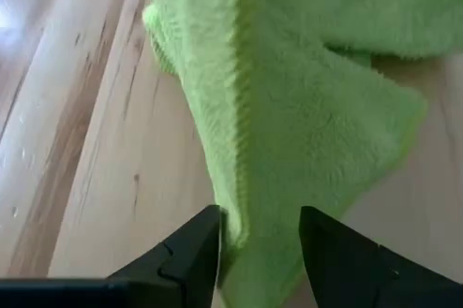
[INFO] forward distance from the jaw tips along the approach axis to the green towel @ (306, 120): 32 mm
[INFO] the green towel lateral position vs fingertips: right: 19 mm
[INFO] Fingers up or down in cam image for the green towel: up
